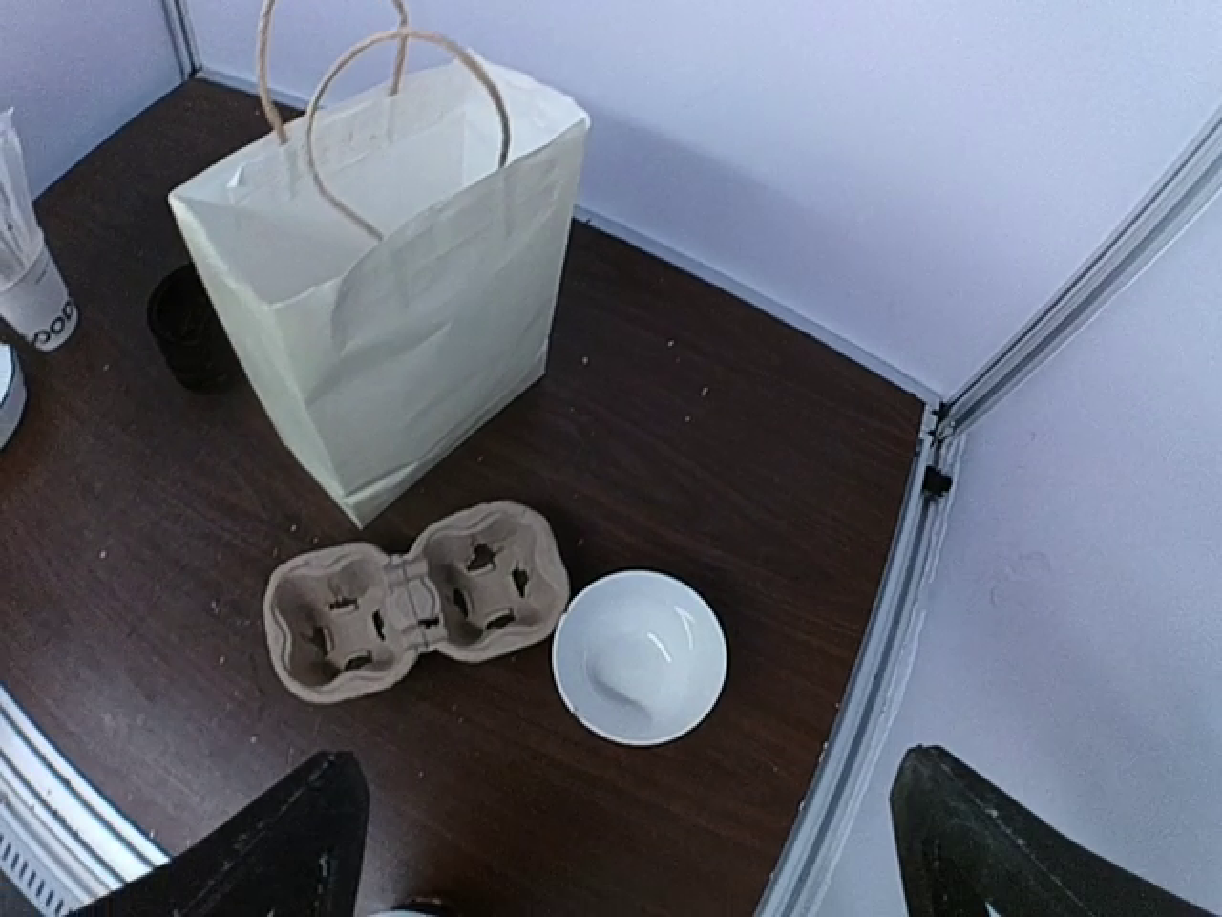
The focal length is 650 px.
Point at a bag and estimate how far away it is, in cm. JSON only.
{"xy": [350, 287], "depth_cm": 27.2}
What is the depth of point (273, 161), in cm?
29.8
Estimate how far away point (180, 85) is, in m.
0.700
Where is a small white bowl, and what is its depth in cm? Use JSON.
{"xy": [638, 650], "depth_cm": 45.7}
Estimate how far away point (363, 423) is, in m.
0.367
